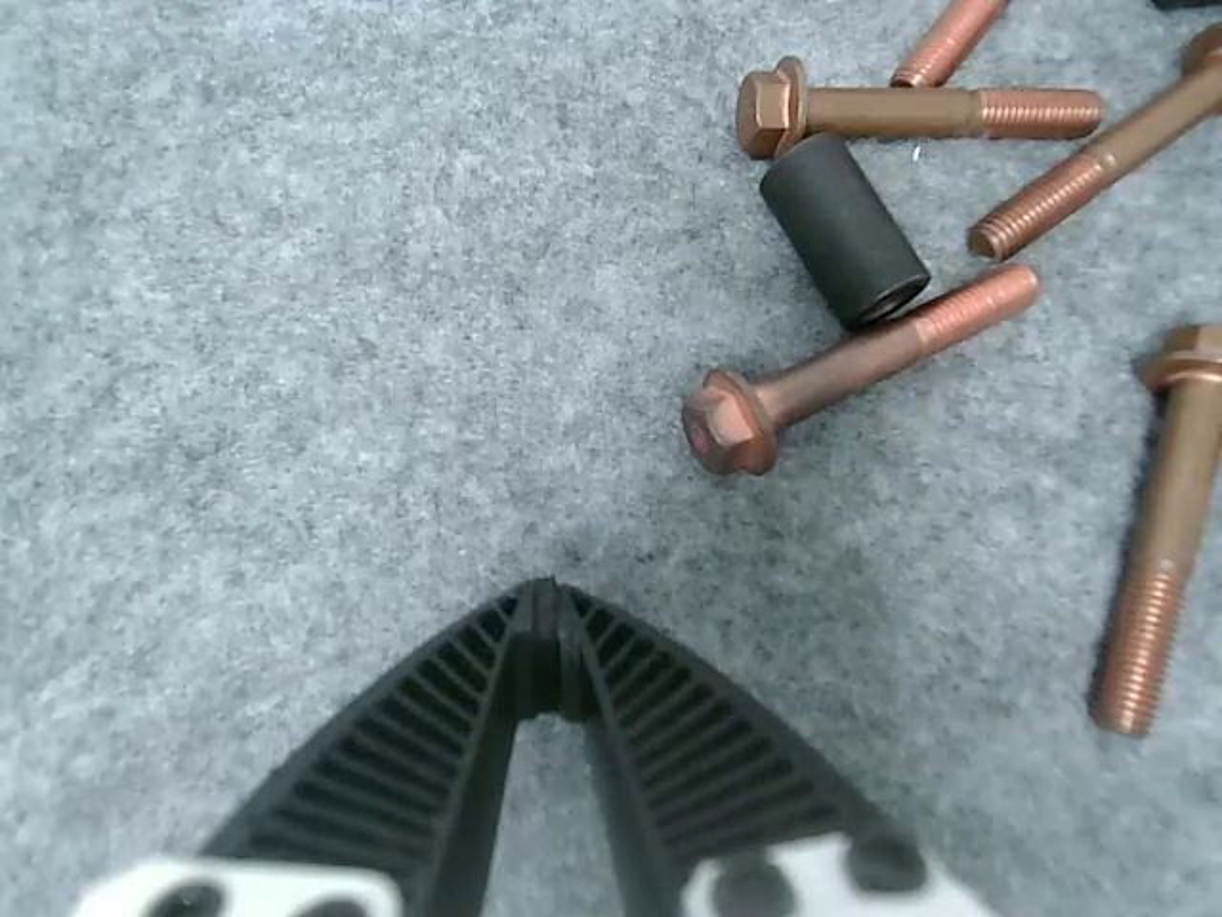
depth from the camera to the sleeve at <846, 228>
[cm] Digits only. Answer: 15.9
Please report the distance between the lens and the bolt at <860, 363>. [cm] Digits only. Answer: 15.7
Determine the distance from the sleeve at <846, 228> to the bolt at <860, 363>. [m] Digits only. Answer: 0.025
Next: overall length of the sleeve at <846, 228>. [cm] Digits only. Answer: 3.6
